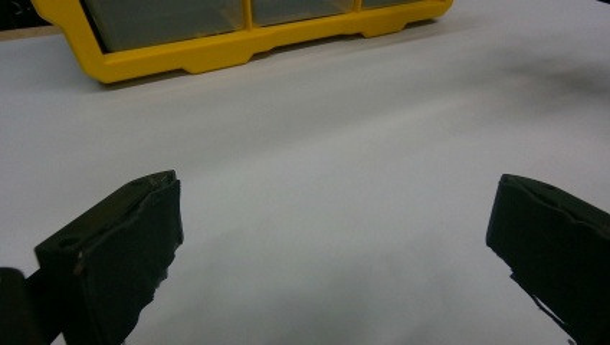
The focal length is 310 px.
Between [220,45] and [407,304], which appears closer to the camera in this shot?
[407,304]

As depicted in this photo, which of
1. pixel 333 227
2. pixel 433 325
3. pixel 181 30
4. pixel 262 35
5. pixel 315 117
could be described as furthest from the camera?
pixel 262 35

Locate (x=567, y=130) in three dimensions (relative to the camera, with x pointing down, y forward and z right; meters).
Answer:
(-0.031, 0.231, 0.198)

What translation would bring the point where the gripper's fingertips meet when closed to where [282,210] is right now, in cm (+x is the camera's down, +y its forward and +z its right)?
(1.4, 5.5, -2.2)

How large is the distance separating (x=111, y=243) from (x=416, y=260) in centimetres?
13.0

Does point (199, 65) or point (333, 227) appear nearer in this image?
point (333, 227)

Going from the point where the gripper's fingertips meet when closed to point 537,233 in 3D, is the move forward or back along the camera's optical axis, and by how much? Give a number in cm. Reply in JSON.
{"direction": "back", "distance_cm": 4.2}

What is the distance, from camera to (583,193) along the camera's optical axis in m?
0.186

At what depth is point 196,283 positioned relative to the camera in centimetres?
13.7

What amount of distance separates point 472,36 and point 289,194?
0.317 metres

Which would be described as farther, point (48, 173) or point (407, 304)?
point (48, 173)

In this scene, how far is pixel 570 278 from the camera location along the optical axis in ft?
0.209

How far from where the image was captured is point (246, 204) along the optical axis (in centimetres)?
16.9

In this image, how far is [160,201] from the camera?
8.1cm

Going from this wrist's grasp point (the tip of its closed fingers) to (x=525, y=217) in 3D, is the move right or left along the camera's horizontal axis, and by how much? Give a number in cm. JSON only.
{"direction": "right", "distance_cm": 4.1}

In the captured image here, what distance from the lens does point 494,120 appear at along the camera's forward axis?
0.236 metres

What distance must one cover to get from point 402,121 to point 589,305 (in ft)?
0.594

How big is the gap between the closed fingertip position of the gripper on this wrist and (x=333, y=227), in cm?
5.4

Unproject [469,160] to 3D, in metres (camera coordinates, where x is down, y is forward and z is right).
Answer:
(-0.008, 0.202, 0.108)

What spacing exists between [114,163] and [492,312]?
0.214m

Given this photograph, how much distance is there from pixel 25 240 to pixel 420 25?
411 millimetres

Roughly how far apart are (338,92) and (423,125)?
0.237ft

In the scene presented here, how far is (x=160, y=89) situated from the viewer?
24.8 cm

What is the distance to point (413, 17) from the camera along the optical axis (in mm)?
351

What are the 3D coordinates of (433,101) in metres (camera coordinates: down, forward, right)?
(-0.057, 0.251, 0.106)

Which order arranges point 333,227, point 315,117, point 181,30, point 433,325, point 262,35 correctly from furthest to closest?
point 262,35 → point 181,30 → point 315,117 → point 333,227 → point 433,325

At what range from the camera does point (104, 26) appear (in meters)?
0.225
